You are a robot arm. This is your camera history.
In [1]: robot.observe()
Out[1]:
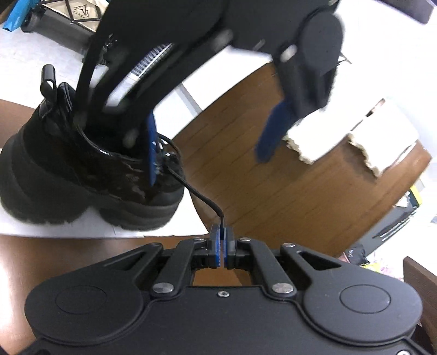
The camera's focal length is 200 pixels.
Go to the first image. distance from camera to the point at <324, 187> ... 35 cm
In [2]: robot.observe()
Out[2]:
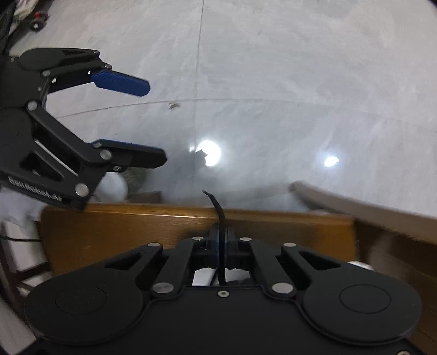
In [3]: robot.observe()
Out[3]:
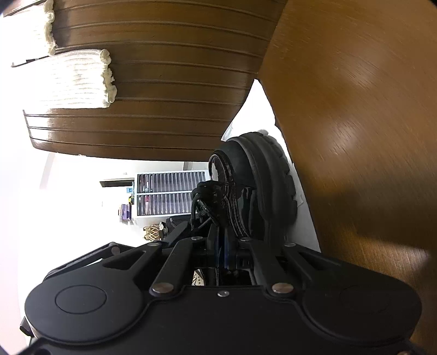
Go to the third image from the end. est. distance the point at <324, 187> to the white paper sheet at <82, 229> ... 39 cm
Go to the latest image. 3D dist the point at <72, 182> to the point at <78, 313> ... 326 cm
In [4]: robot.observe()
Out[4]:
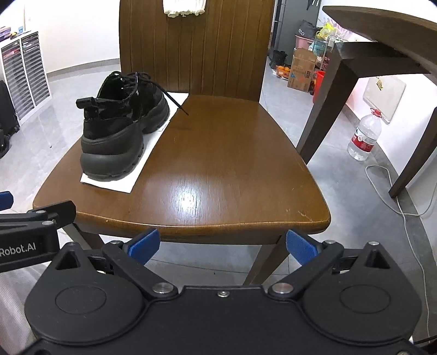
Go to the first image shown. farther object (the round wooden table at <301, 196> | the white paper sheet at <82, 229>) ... the round wooden table
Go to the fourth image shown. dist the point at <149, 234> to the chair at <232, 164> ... 21 cm
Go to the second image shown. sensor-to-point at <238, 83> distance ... 57 cm
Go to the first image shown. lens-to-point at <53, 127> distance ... 10 cm
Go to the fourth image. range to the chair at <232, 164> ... 30 cm
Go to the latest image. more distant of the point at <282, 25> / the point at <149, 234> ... the point at <282, 25>
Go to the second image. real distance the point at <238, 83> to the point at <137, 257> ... 61 cm
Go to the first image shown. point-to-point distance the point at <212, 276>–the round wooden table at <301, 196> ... 21 cm
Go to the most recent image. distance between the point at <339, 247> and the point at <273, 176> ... 22 cm
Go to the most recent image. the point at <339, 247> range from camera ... 8 cm
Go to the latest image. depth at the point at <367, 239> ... 74 cm
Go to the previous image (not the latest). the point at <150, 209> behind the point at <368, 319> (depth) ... 221 cm
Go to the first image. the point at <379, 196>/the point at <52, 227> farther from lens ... the point at <379, 196>
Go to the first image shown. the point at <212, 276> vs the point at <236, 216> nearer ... the point at <212, 276>
